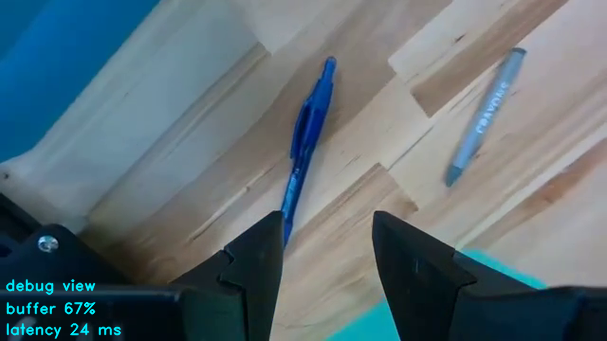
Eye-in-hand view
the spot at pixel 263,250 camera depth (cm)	7
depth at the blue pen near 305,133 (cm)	18
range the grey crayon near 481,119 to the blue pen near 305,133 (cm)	11
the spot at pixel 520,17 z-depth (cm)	17
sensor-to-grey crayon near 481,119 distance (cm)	19
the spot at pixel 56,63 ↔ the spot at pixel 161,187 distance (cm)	9
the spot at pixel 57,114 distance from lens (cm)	17
